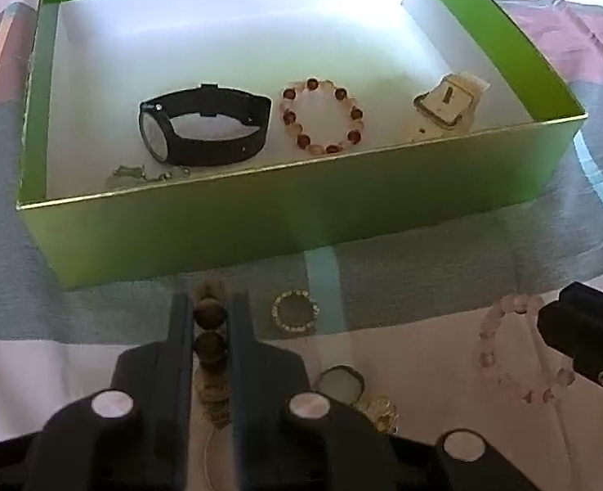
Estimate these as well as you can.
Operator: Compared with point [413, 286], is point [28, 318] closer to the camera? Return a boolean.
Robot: true
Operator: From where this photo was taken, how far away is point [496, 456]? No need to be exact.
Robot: The depth is 76 mm.
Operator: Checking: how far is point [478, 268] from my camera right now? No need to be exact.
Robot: I'd estimate 254 mm.
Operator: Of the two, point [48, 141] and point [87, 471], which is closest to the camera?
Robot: It looks like point [87, 471] is nearer.
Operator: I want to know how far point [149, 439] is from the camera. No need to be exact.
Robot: Roughly 76 mm.
